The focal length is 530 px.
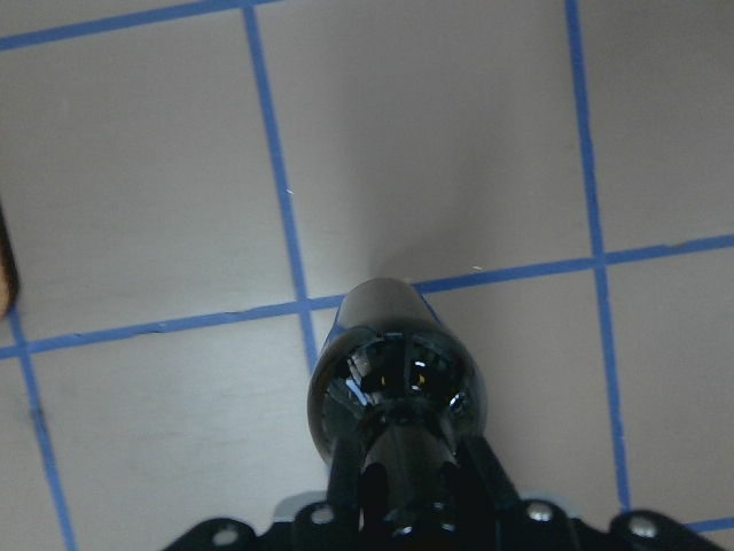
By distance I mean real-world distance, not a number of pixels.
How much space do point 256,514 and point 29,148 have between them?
1.190ft

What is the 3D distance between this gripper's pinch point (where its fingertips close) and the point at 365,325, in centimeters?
7.7

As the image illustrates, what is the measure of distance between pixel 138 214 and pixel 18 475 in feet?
0.85

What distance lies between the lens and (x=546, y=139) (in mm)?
422

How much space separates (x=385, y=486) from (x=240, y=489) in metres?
0.37

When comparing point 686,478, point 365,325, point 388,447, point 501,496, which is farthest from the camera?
point 686,478

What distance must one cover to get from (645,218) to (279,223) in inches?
11.68

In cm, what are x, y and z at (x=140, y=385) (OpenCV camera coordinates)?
(-19.8, 9.5, 45.4)

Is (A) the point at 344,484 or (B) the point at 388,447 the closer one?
(A) the point at 344,484

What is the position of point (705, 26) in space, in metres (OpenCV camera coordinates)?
(0.259, -0.192, 0.409)

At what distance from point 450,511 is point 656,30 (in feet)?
1.40

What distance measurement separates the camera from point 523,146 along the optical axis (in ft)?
1.39

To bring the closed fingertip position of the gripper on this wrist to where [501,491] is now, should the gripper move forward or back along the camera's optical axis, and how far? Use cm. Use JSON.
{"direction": "back", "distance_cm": 3.7}

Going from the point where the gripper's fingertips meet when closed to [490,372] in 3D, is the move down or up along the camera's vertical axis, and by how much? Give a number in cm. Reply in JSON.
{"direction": "down", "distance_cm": 2.4}

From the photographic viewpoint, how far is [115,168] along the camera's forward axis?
0.43 meters

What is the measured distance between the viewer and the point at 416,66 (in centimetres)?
41.7

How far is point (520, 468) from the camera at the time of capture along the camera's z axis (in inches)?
17.97

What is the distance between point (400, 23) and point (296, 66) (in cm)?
8.8

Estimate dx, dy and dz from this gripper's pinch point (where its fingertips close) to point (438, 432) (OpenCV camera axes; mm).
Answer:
(11, -5, 20)

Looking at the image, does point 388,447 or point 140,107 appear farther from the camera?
point 140,107

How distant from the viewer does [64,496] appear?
1.537 feet

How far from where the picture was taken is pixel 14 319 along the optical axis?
0.45 metres

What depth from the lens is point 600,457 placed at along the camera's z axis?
17.87 inches

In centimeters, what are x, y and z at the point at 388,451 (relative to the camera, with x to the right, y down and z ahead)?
(0.5, 5.4, 16.2)

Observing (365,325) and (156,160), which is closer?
(365,325)

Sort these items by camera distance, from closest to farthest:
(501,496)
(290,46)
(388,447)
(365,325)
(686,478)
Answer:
(501,496), (388,447), (365,325), (290,46), (686,478)

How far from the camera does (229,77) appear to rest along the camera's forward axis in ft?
1.38
